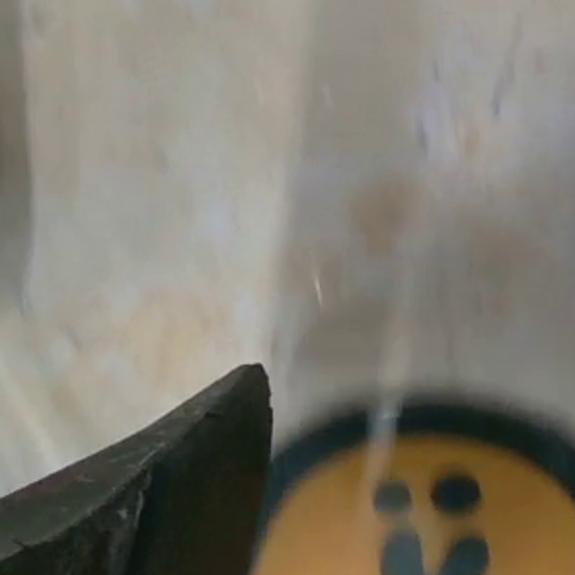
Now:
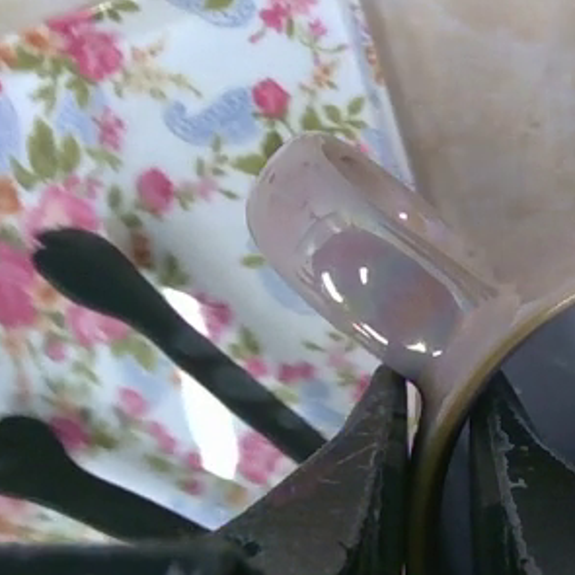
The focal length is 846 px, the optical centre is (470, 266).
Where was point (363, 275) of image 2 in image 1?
moved
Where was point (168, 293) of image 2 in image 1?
out of view
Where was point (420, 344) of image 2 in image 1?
moved
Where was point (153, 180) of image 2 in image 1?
out of view
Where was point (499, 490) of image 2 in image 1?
on the gripper
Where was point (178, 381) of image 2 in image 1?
out of view
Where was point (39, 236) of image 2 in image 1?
out of view
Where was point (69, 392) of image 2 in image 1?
out of view
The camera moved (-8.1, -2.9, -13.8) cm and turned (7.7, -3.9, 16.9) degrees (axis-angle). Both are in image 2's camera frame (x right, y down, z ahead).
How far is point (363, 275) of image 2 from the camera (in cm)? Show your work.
Match in image 1: it moved, so can't triangulate
Depth ≈ 14.2 cm
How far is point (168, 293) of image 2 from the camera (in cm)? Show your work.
Match in image 1: out of view, so can't triangulate
Depth ≈ 30.6 cm
